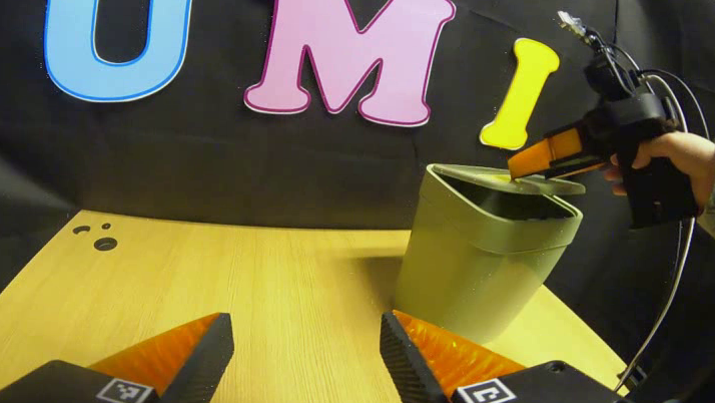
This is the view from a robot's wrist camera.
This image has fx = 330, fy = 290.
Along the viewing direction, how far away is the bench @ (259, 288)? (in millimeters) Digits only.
543

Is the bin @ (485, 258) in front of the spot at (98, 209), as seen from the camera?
Yes.

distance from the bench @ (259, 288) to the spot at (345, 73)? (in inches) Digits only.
17.8

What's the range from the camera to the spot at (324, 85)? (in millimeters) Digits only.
499

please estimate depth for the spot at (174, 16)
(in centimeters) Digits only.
35.5

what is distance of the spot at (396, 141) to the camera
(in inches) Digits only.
24.0

